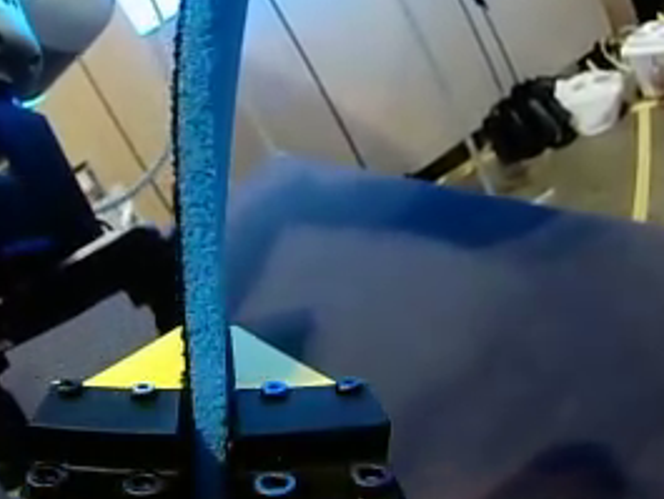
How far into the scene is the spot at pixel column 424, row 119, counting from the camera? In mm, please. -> 2321 millimeters from the camera.
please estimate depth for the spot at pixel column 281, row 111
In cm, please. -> 214.6 centimeters or so.
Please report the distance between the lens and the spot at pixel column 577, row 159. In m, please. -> The spot at pixel column 577, row 159 sits about 1.978 meters away.
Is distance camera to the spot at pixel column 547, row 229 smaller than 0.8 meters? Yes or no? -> yes
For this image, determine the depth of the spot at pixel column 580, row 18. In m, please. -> It's about 2.384 meters away.
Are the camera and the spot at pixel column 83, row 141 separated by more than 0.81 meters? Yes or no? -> yes
